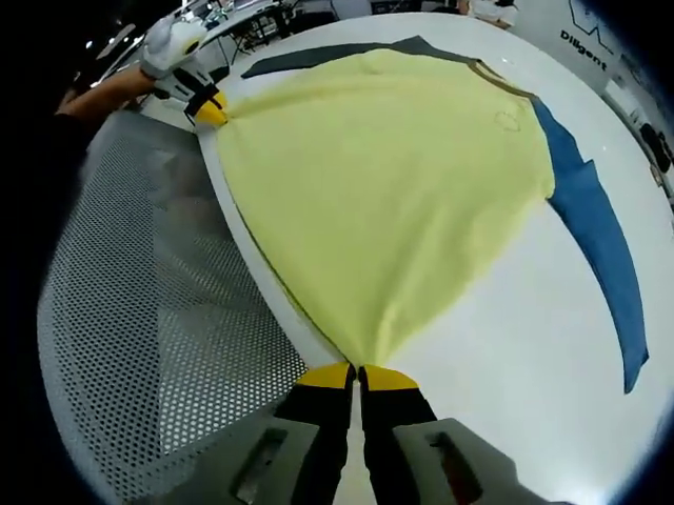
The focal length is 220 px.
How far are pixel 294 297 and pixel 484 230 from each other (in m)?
0.148

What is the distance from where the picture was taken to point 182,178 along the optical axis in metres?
0.216

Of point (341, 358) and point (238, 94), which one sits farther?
point (238, 94)

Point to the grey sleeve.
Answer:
(337, 55)

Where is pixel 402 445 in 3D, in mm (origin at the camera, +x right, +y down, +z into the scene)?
(16, 54, 49)

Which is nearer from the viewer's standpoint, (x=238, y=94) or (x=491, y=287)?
(x=491, y=287)

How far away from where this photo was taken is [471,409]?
4.49 inches

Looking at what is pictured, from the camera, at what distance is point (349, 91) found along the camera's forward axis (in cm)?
20.7

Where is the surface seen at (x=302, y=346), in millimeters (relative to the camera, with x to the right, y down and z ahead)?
(-32, 57, 144)

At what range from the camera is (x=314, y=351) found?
0.465ft

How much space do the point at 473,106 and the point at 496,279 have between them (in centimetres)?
19.4

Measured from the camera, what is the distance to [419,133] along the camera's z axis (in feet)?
0.570

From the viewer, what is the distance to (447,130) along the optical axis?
0.170m

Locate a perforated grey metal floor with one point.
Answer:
[147, 347]

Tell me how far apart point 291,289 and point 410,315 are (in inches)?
3.31

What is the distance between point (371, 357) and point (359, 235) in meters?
0.084

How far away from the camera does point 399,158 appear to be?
17.0cm

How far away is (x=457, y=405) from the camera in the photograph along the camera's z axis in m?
0.117

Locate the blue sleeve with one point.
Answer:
(600, 242)

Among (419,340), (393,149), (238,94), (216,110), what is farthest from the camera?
(238,94)
